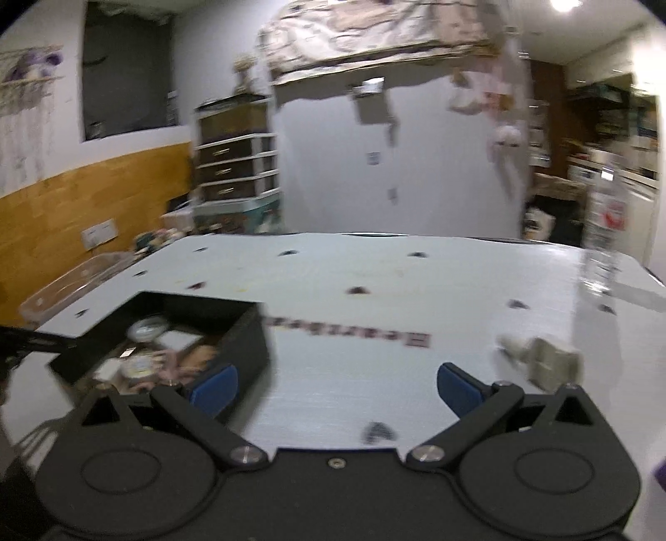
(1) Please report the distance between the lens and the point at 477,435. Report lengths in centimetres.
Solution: 6.0 cm.
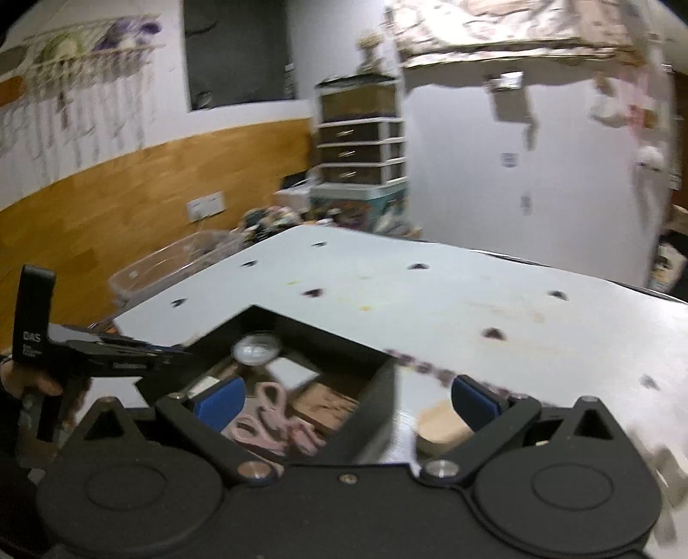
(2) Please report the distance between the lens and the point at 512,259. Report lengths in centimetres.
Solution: 56.6 cm.
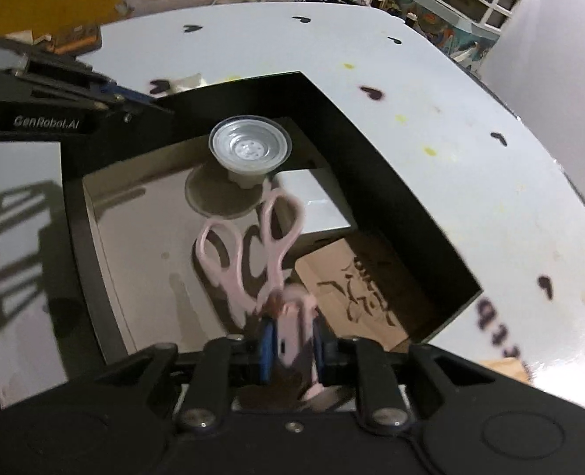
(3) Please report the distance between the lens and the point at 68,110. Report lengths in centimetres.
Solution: 11.3 cm.
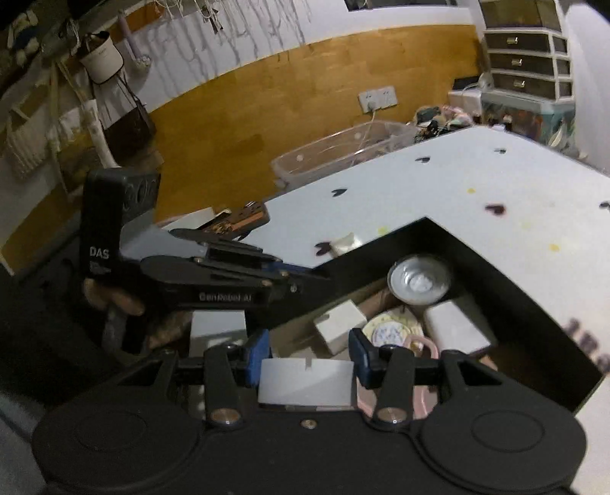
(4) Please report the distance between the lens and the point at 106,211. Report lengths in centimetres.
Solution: 13.2 cm.
